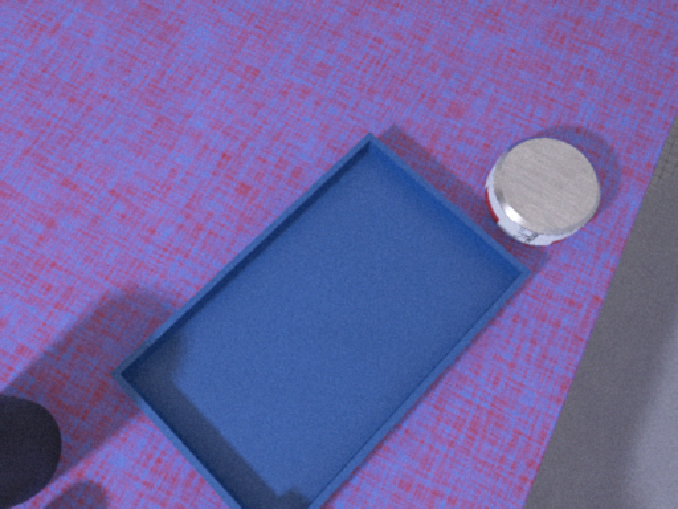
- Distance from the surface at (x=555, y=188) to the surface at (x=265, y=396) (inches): 10.8 inches
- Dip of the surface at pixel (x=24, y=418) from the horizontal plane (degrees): 88°
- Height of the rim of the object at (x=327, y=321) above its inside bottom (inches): 0.8 inches
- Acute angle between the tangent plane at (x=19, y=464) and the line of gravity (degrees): 2°
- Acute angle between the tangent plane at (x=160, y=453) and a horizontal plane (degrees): 0°
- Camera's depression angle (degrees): 73°
